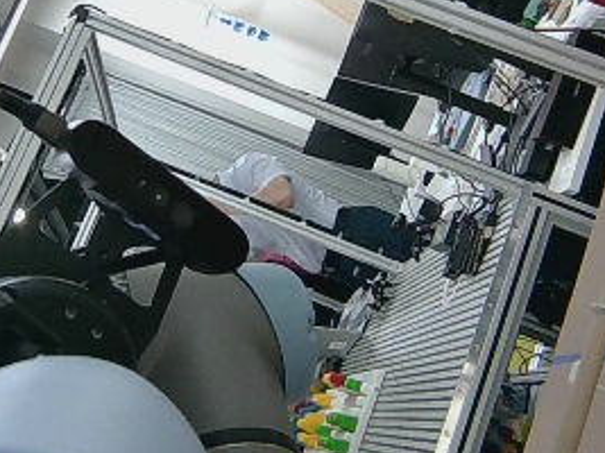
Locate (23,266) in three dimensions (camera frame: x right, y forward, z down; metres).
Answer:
(-0.105, 0.389, 0.015)

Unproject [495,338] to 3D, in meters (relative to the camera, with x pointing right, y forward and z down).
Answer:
(0.313, 1.819, 0.181)

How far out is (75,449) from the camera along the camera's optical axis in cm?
15.2

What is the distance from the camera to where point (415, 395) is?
2.172m

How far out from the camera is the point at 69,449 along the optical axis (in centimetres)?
15.1

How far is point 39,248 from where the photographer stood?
397mm

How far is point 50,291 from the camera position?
13.79 inches

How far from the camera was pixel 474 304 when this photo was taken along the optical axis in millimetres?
1975

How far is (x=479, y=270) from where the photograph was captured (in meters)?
2.035

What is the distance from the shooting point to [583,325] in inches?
52.36

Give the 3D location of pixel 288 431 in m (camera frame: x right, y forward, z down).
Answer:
(-0.006, 0.426, 0.080)

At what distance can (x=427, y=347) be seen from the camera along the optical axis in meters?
2.232
